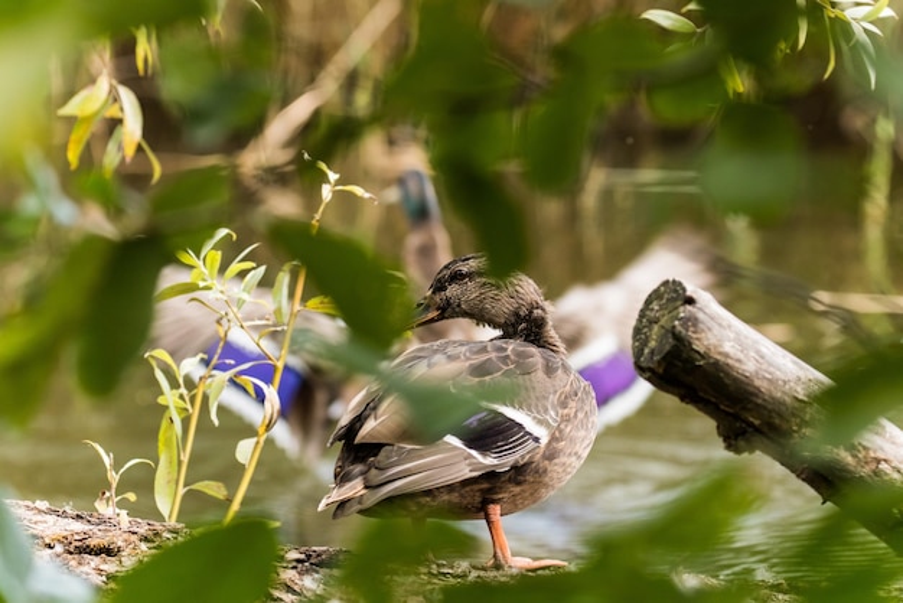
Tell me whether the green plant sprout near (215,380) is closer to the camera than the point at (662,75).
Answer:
no
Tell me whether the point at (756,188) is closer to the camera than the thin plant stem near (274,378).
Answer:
yes
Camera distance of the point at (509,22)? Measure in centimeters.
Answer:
118.4 centimeters from the camera.
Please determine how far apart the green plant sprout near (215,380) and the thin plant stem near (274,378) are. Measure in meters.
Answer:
0.072 meters or so.
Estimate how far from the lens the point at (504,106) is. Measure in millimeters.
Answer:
Its depth is about 1201 millimeters.
